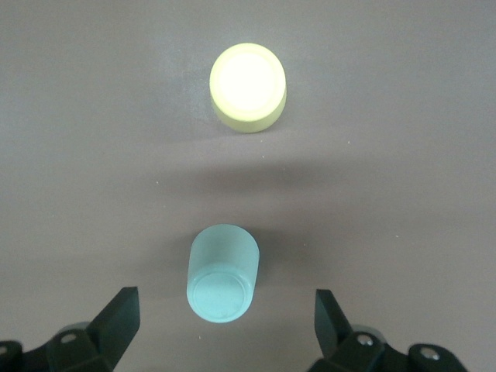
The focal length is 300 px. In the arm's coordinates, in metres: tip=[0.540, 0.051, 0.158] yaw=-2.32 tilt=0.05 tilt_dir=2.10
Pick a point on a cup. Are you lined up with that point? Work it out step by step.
Cup: pixel (222, 271)
Spot straight below the gripper: (240, 218)
Gap right in the picture ≈ -0.012 m
Gap up in the picture ≈ -0.024 m
Picture right, in the arm's axes = (cos(yaw), sin(yaw)) = (cos(-2.32), sin(-2.32)) = (-0.681, -0.732)
Picture up, in the arm's axes = (-sin(yaw), cos(yaw)) = (0.732, -0.681)
Move = gap right * picture right + gap up * picture up = -0.012 * (-0.681, -0.732) + (-0.024) * (0.732, -0.681) = (-0.009, 0.025) m
New position = tip + move = (0.540, 0.051) + (-0.009, 0.025) = (0.531, 0.076) m
Distance to move = sqrt((-0.009)^2 + 0.025^2) = 0.027 m
Lined up (within 0.02 m)? 0.027 >= 0.02, so no
